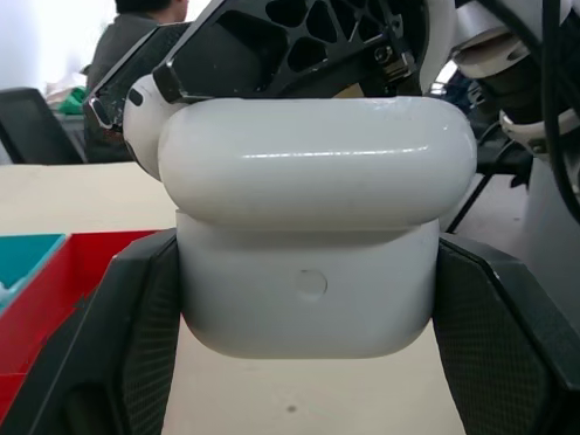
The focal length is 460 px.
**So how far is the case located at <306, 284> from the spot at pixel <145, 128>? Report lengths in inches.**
roughly 1.7 in

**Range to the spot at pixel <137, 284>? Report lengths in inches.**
roughly 2.8 in

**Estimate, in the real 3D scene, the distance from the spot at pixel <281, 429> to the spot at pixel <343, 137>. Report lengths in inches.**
roughly 6.9 in

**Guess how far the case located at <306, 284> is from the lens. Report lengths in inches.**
roughly 3.3 in

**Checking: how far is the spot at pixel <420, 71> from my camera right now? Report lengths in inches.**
roughly 5.5 in

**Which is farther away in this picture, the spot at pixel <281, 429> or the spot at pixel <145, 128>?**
the spot at pixel <281, 429>

